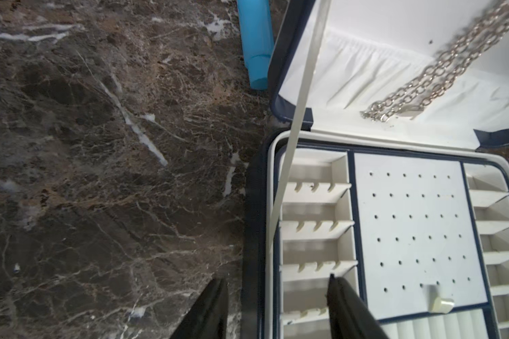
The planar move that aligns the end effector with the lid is 2.6 inches right and 4.0 inches up.
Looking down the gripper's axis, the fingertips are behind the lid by 3.0 inches.
